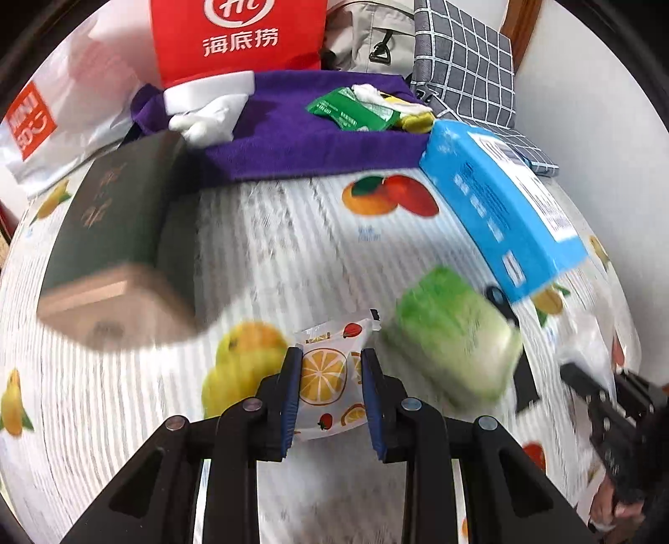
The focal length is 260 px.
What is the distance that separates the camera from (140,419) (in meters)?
0.098

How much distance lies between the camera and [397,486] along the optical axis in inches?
3.92

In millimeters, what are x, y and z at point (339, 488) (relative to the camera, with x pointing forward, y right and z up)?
(98, 5, -96)

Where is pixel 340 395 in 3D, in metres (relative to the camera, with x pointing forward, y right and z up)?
(0.108, 0.005, -0.047)

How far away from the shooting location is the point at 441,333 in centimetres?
11.3

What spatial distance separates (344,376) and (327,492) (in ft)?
0.200

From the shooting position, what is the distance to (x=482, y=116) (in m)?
0.310

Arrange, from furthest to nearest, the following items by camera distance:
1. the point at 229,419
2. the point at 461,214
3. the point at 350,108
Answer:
1. the point at 350,108
2. the point at 461,214
3. the point at 229,419

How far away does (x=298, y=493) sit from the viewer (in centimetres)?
9.4

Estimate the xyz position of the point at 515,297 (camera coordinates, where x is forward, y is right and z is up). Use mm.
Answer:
(151, 134, -5)

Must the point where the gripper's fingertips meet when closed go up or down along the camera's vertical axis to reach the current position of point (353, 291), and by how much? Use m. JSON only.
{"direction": "up", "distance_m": 0.034}

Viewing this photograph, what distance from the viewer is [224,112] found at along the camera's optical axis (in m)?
0.162

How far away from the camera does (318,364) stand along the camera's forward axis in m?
0.113

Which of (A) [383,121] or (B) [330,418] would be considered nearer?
(B) [330,418]

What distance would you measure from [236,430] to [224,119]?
209 millimetres

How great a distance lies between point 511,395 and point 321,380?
12.6cm

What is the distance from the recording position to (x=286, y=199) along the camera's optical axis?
175mm

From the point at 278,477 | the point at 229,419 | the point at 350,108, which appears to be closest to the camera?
the point at 229,419

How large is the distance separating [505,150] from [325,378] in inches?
9.22

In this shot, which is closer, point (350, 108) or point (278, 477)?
point (278, 477)

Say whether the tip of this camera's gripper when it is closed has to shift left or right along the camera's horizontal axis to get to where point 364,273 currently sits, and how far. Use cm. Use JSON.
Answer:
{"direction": "right", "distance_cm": 2.1}

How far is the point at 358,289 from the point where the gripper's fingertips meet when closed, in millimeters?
44

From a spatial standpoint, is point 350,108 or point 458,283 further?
point 350,108

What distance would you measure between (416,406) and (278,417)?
1.74 inches

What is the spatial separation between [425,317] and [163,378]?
14.0 cm

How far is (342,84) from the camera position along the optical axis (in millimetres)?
274

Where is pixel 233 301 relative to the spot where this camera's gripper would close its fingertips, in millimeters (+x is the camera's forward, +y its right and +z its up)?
(7, -54, 29)
